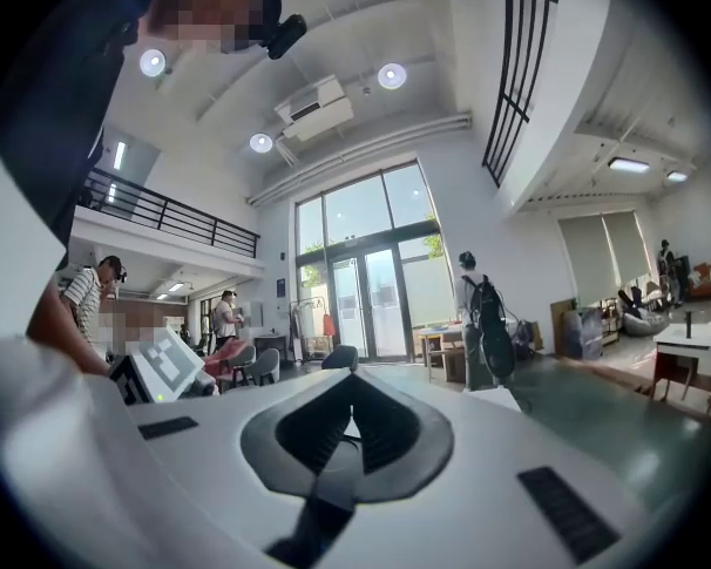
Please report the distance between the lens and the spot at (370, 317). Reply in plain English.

In this image, the depth of the spot at (370, 317) is roughly 369.8 cm.

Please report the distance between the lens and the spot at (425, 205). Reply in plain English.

In this image, the depth of the spot at (425, 205) is roughly 348.6 cm.

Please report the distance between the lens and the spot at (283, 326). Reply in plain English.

In this image, the depth of the spot at (283, 326) is roughly 413.5 cm.

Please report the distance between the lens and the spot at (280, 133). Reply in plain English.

In this image, the depth of the spot at (280, 133) is roughly 323.6 cm.

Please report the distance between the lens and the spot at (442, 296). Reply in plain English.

In this image, the depth of the spot at (442, 296) is roughly 317.4 cm.

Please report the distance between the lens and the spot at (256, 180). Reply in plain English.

In this image, the depth of the spot at (256, 180) is roughly 472.0 cm.

